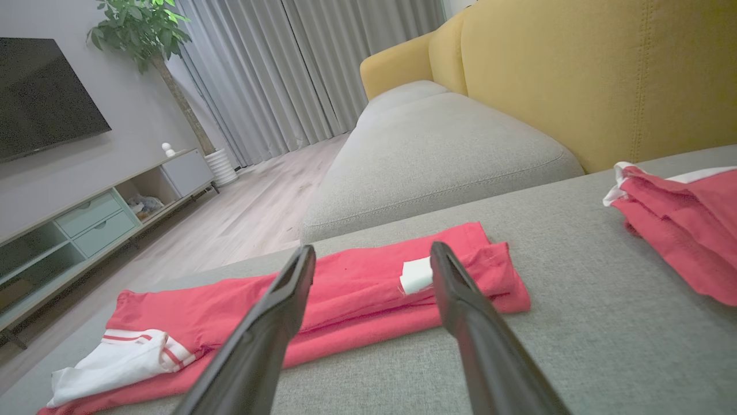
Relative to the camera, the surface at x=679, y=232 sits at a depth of 17.2 cm.
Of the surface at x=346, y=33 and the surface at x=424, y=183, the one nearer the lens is the surface at x=424, y=183.
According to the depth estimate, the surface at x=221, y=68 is 326.6 cm from the camera.
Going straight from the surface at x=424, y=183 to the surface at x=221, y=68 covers 374.6 cm.
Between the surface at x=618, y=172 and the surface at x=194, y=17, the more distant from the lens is the surface at x=194, y=17.
